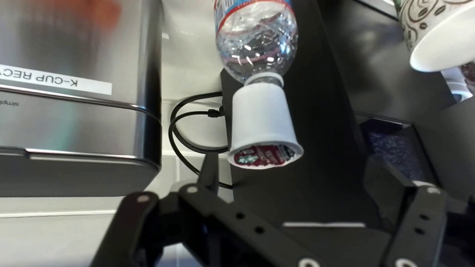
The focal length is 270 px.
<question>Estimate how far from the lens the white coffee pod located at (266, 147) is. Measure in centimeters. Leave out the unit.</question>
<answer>16.8</answer>
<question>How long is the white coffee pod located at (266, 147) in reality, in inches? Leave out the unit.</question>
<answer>2.3</answer>
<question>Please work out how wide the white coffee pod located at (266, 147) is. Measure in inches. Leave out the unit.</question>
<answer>1.6</answer>
